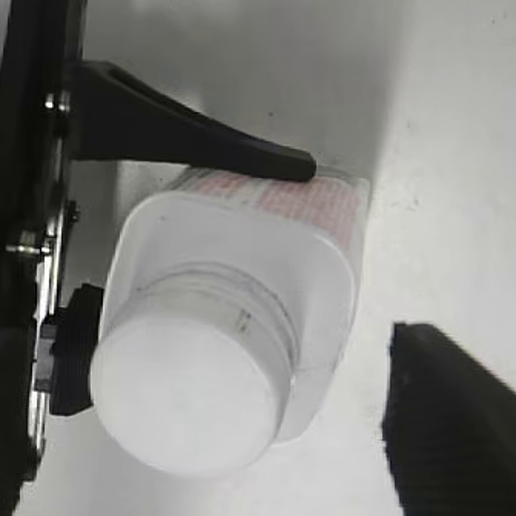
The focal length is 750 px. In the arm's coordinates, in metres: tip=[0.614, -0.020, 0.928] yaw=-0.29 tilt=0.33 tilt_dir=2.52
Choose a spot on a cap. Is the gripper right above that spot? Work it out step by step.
Cap: pixel (180, 398)
Going straight down, the gripper lands at: (242, 323)
Error right in the image: about -0.010 m
Error up in the image: about -0.015 m
Image right, in the arm's axes = (cos(yaw), sin(yaw)) = (cos(-0.29), sin(-0.29)) = (0.958, -0.286)
Image up, in the arm's axes = (-sin(yaw), cos(yaw)) = (0.286, 0.958)
Move = error right * image right + error up * image up = -0.010 * (0.958, -0.286) + (-0.015) * (0.286, 0.958) = (-0.014, -0.012) m
New position = tip + move = (0.614, -0.020) + (-0.014, -0.012) = (0.600, -0.032) m
Length of the move = sqrt((-0.014)^2 + (-0.012)^2) = 0.018 m
Lined up (within 0.02 m)? 0.018 < 0.02, so yes
